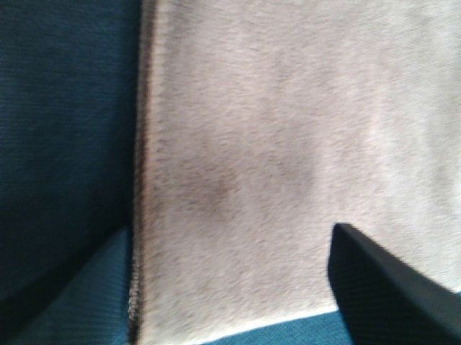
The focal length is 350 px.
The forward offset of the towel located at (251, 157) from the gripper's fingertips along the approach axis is 2 cm.
